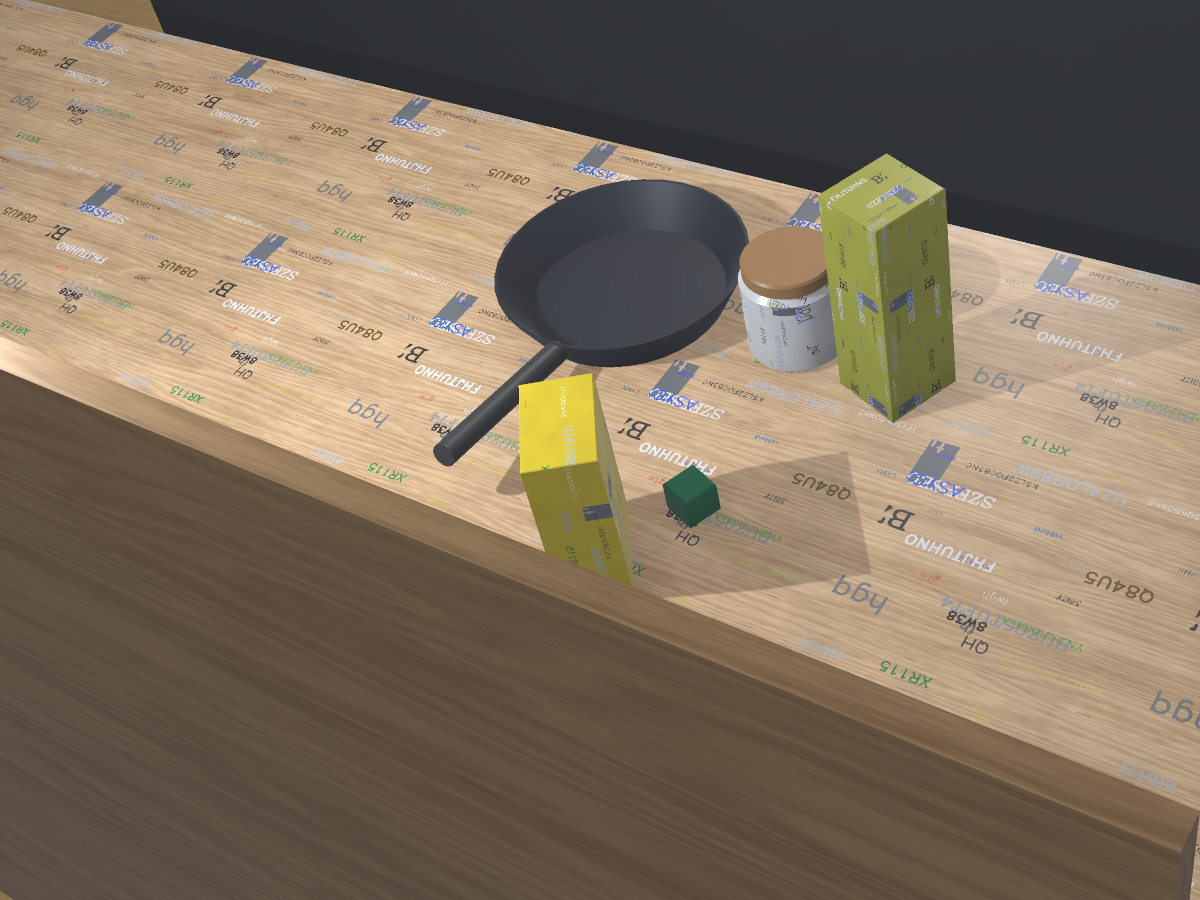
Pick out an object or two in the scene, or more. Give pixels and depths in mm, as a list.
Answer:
- cube (691,496): 1386 mm

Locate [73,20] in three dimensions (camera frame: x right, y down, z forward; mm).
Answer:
(-674, -550, 2196)

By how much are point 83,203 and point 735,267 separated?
0.773 m

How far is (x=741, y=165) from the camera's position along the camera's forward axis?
2.079m

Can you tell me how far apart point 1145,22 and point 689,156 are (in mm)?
640

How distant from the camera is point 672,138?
83.24 inches

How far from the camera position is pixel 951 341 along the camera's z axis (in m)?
1.429

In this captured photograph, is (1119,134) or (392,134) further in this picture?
(392,134)

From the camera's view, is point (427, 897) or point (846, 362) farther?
point (846, 362)

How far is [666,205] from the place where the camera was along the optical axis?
1.663 m

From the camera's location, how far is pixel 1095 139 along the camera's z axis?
1.756 m

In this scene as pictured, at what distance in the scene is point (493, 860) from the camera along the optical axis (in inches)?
42.55

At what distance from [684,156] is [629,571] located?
89.9 cm

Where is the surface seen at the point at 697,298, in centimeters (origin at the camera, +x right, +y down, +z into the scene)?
(9.1, -14.1, 159.4)

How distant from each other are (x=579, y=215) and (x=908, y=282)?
426 millimetres

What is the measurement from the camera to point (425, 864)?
116.6 centimetres

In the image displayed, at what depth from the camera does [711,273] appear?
5.297 ft
